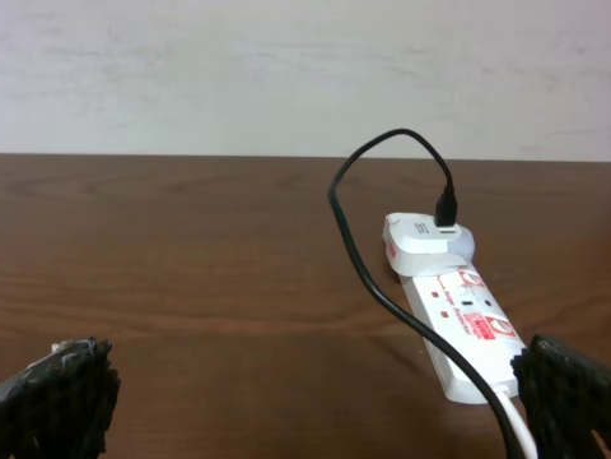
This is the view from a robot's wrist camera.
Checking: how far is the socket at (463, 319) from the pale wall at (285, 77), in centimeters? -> About 39.8cm
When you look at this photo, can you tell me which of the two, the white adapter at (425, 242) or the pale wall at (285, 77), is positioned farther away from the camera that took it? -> The pale wall
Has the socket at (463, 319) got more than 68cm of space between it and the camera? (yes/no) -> No
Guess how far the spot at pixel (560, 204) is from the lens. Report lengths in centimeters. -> About 49.4cm
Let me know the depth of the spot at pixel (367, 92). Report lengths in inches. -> About 22.5in
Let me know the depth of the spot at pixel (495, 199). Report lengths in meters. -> About 0.499m
